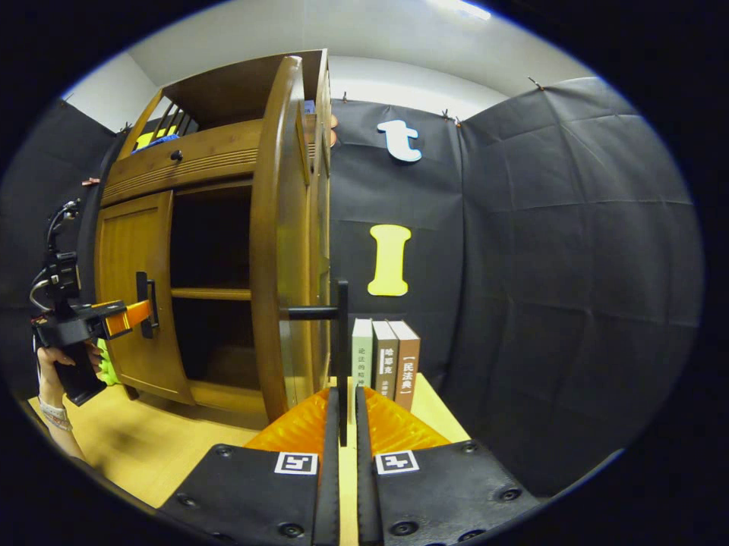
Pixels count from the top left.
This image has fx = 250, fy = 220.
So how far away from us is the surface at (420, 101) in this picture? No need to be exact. 102cm.
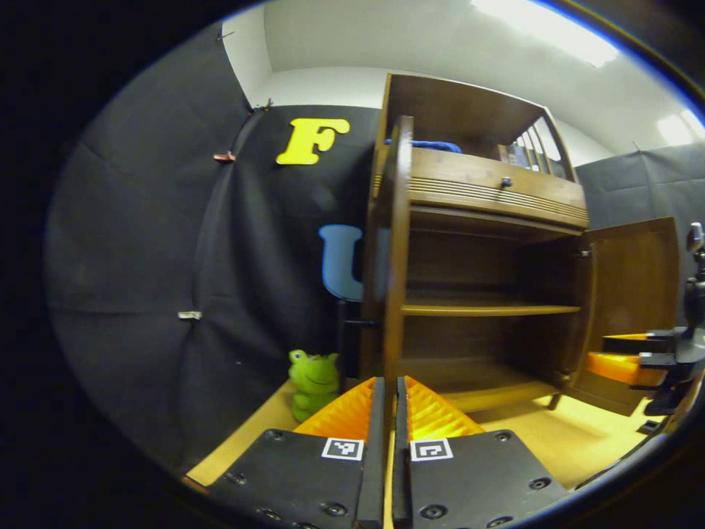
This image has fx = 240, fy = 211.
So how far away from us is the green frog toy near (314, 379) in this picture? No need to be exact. 51cm.
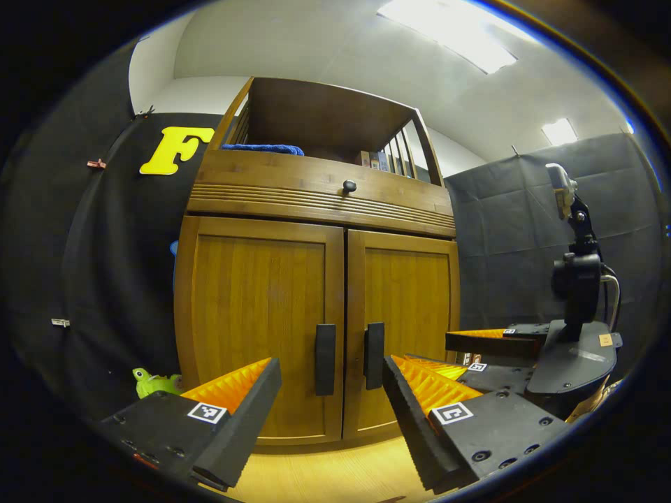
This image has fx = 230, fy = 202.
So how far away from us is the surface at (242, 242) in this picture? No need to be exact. 34cm.
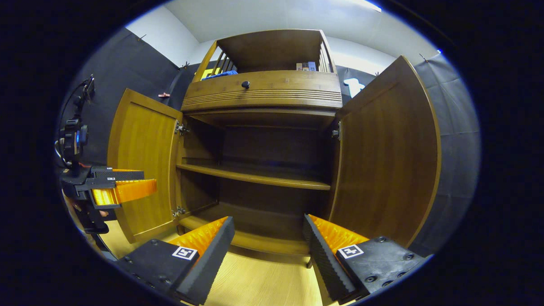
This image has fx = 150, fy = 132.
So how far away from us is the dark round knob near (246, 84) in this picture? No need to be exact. 40cm.
